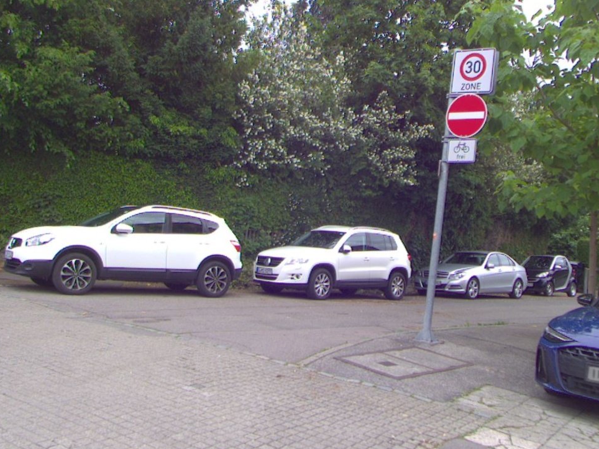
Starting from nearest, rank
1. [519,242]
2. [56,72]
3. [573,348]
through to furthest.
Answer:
[573,348]
[56,72]
[519,242]

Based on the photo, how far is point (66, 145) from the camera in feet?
44.6

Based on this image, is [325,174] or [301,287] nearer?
[301,287]

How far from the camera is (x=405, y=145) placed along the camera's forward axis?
1583cm

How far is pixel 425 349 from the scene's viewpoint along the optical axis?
317 inches

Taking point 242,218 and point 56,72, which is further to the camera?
point 242,218

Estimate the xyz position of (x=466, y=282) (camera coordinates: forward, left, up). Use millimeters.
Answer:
(16914, -4681, -1546)

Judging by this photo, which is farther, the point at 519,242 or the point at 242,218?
the point at 519,242

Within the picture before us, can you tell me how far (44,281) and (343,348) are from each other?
20.9 ft

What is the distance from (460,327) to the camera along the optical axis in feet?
35.9

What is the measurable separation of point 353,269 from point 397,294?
5.60 ft

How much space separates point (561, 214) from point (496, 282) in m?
9.57

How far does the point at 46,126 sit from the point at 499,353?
33.3ft

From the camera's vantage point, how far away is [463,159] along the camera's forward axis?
8.39 meters

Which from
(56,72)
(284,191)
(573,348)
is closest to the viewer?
(573,348)

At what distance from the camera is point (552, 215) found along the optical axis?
8.84m

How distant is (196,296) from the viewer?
1180cm

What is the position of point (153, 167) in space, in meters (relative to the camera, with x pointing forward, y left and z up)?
(13.99, 3.28, 1.24)

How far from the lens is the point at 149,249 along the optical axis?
10969 millimetres

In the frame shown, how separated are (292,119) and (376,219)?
428 centimetres

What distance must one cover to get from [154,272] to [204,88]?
16.2 ft

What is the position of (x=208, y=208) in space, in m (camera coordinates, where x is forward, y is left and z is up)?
(14.40, 2.11, 0.36)

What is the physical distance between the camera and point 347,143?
15895 mm
